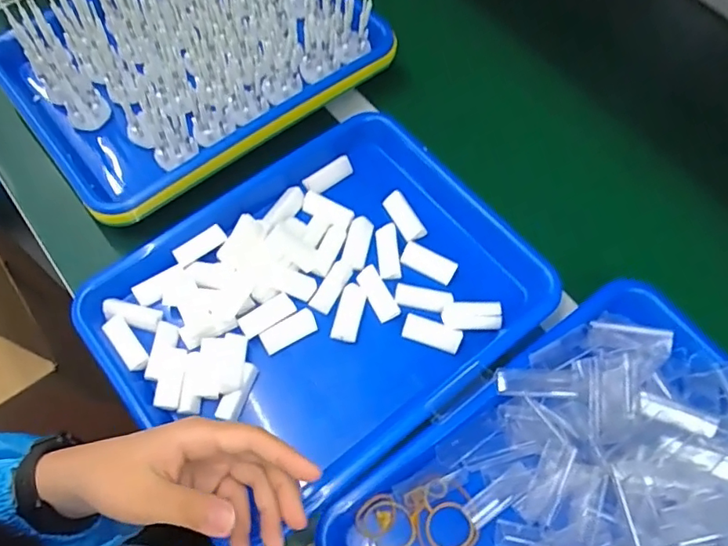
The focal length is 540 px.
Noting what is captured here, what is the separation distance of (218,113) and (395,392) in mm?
294

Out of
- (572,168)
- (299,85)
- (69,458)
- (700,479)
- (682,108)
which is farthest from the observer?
(572,168)

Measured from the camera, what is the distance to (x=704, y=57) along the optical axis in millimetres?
898

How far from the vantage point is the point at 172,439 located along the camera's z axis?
0.958 ft

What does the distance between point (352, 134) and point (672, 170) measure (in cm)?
75.1

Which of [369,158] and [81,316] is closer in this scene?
[81,316]

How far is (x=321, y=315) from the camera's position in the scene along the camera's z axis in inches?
17.25

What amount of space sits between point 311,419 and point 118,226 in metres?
0.23

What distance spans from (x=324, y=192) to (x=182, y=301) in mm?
163

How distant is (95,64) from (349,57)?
25.0 centimetres

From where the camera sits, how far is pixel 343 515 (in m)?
0.37

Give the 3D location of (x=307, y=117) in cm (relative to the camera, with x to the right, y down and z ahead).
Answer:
(-5.6, -14.8, 51.2)

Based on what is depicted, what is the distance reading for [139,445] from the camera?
0.978 feet

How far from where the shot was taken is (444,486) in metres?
0.39

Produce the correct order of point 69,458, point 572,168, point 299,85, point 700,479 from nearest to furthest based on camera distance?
point 69,458 → point 700,479 → point 299,85 → point 572,168

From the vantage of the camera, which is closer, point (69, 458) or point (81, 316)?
point (69, 458)

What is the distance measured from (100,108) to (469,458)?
1.424ft

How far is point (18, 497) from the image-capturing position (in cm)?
30.8

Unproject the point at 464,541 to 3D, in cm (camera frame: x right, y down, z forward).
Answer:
(6.9, 18.8, 37.8)

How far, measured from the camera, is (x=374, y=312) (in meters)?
0.44

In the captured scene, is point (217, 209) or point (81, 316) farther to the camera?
point (217, 209)

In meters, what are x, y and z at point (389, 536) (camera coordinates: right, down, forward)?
(0.016, 0.185, 0.373)

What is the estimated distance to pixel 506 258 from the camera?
0.47 m
